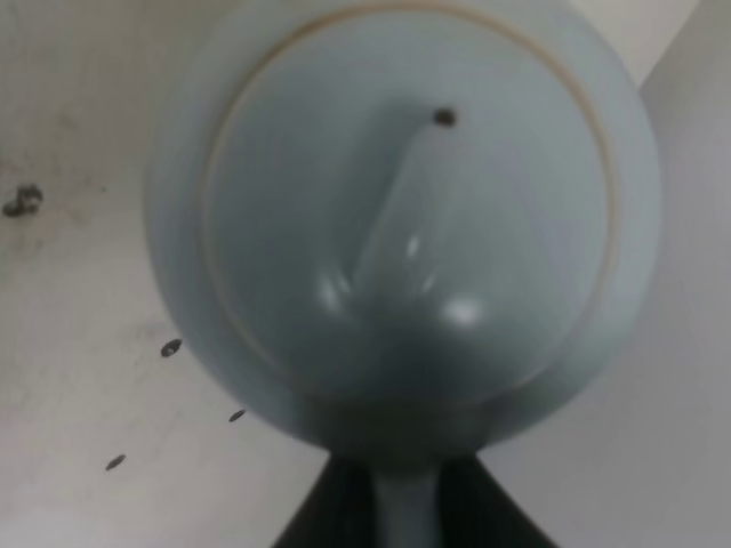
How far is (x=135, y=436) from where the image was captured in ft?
1.05

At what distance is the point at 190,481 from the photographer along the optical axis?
0.39 m

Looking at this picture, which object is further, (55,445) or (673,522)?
(673,522)

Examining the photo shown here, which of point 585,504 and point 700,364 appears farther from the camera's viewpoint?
point 585,504

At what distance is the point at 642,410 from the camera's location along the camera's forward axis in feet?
1.54

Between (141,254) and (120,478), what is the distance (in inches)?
5.92

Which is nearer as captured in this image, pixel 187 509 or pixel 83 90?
pixel 83 90

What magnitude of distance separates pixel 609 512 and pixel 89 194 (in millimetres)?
423

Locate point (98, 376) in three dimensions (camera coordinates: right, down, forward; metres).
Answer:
(-0.103, 0.038, 0.271)

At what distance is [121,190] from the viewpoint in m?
0.21

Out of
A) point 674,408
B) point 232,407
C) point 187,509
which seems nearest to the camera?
point 232,407

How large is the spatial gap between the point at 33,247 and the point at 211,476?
233 mm

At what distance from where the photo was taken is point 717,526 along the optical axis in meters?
0.45

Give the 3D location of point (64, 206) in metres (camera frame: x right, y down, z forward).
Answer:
(-0.088, -0.022, 0.205)

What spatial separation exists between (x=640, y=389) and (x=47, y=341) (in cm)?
37.8

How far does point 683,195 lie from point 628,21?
134 mm

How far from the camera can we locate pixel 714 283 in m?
0.44

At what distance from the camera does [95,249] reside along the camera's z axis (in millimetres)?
224

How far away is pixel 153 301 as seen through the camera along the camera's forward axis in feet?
0.86

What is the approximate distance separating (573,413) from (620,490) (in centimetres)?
5.9

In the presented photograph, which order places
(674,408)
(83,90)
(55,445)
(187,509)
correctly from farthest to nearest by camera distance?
(674,408) → (187,509) → (55,445) → (83,90)

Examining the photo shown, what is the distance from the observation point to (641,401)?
1.540 ft

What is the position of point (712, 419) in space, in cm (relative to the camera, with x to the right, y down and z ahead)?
(22.4, 9.0, 44.8)
